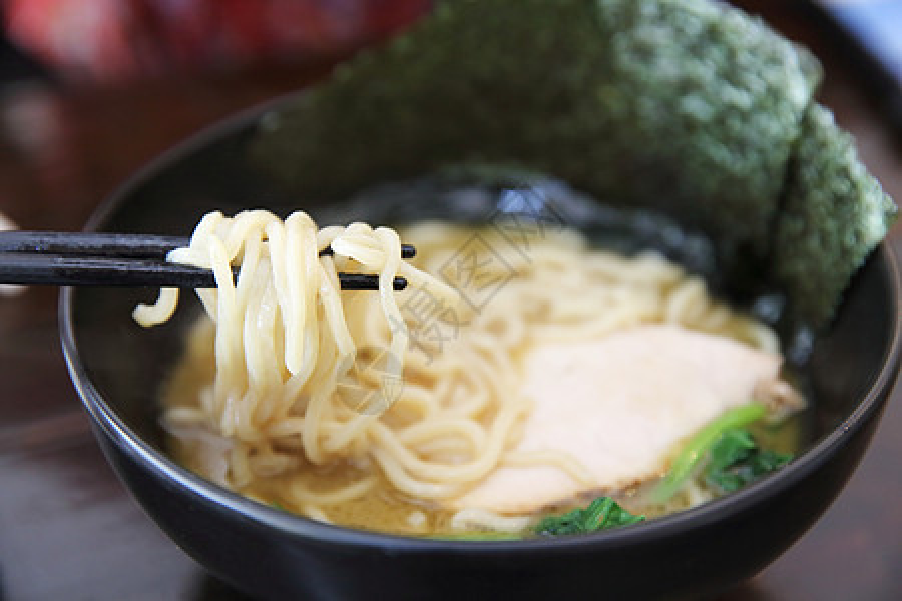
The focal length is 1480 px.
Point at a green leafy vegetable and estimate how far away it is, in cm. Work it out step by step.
Location: (588, 519)
Opposite edges: (536, 527), (644, 515)
Apparent size = √((644 - 536)² + (527 - 515)²) = 109 px
Physical size ≈ 2.7 cm
Distance from the camera = focal length × physical size / apparent size = 1480 × 2.7 / 109 = 36.7 cm
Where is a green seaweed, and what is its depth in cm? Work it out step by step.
Location: (826, 219)
Opposite edges: (814, 323), (830, 113)
Apparent size = √((830 - 814)² + (323 - 113)²) = 211 px
Physical size ≈ 5.8 cm
Distance from the camera = focal length × physical size / apparent size = 1480 × 5.8 / 211 = 40.7 cm
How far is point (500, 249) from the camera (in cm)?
48.8
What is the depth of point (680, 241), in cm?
49.0
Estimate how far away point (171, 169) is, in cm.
43.2
